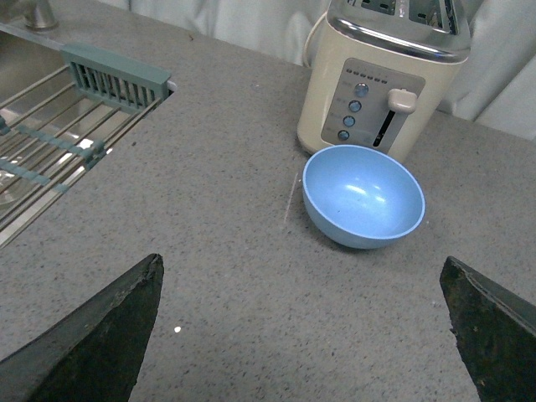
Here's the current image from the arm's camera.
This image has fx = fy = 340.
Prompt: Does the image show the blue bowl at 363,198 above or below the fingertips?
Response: Above.

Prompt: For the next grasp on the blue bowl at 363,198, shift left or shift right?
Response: Right.

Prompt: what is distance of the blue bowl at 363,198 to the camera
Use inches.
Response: About 16.4 inches.

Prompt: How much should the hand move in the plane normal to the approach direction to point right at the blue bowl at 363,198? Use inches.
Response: Right 4.4 inches, then down 5.2 inches.

